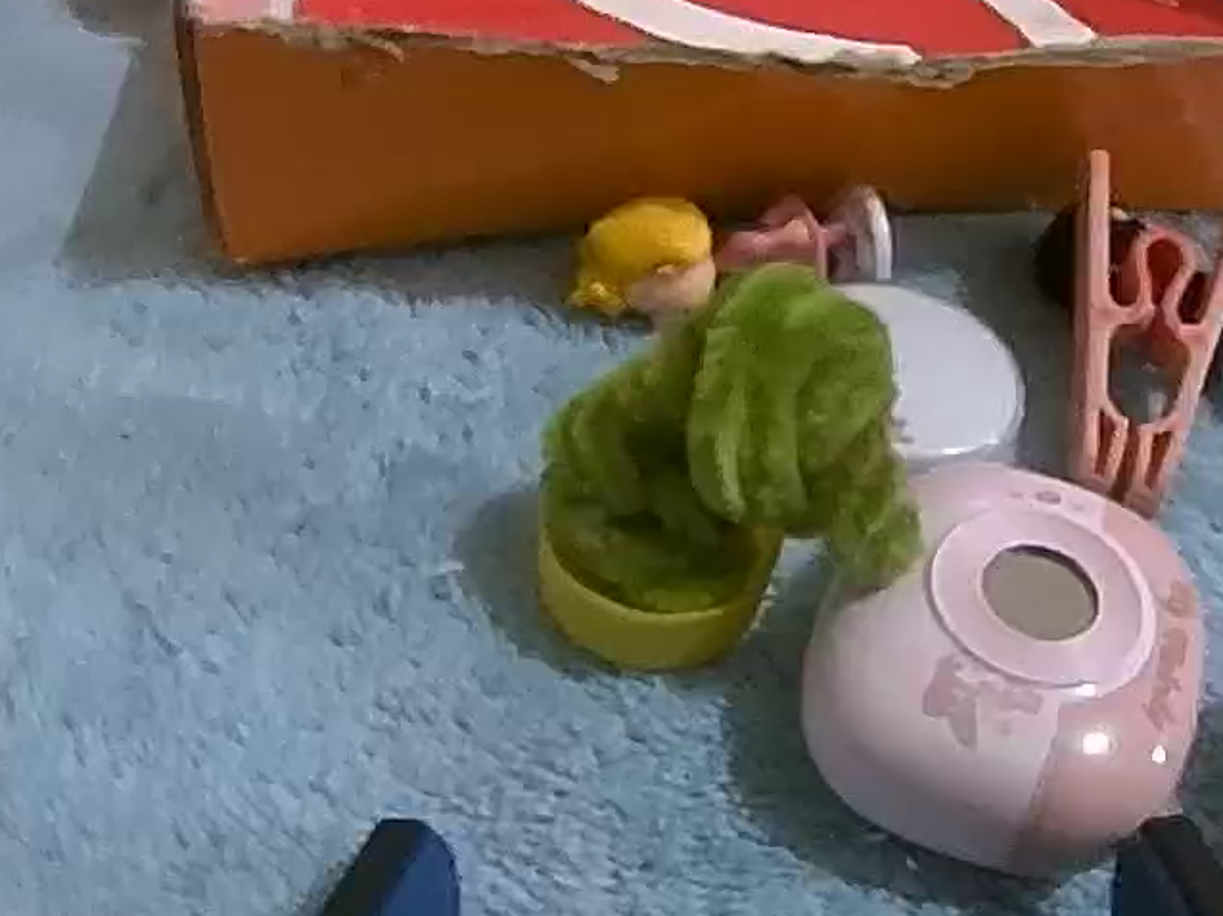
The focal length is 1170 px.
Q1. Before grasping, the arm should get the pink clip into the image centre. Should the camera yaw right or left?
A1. right

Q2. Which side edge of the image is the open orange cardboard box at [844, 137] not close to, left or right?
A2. left

